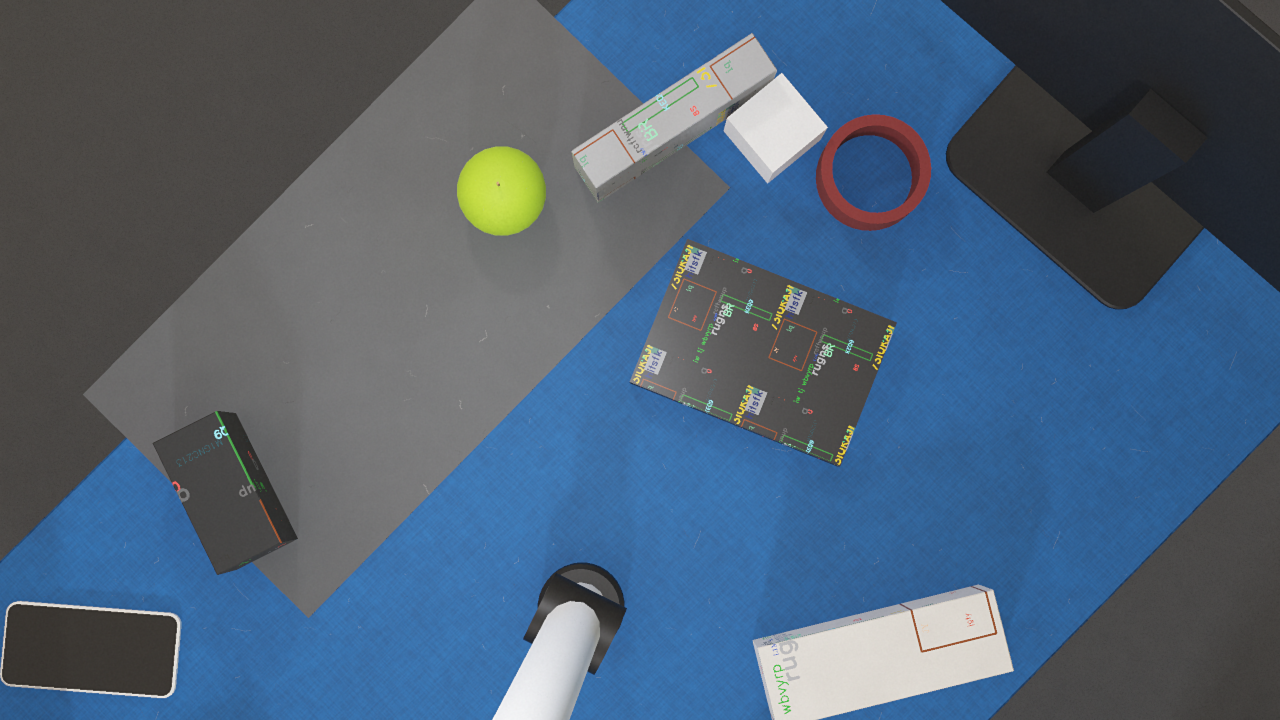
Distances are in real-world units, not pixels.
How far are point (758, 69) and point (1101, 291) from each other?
1.196 feet

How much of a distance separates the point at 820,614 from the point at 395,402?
417mm

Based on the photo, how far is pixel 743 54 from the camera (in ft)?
5.039

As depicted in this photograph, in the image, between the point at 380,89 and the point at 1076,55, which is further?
the point at 380,89

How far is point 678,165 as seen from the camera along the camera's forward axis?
1.620m

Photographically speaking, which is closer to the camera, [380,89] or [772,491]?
[772,491]

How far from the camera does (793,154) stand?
156.0 centimetres

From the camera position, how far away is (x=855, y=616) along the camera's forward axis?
1.585 m

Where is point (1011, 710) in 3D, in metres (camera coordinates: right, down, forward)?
(0.503, 0.475, 2.471)

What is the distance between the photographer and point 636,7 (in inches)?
64.11

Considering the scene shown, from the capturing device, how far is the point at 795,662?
152.9 centimetres

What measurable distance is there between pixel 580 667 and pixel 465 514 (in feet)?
1.284

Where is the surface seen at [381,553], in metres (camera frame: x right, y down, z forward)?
(-0.227, 0.170, 1.601)

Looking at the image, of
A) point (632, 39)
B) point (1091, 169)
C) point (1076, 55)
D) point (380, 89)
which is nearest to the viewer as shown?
point (1076, 55)

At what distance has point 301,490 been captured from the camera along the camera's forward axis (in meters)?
1.603

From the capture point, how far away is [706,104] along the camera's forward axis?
1.533 meters

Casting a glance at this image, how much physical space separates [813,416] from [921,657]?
0.224 m
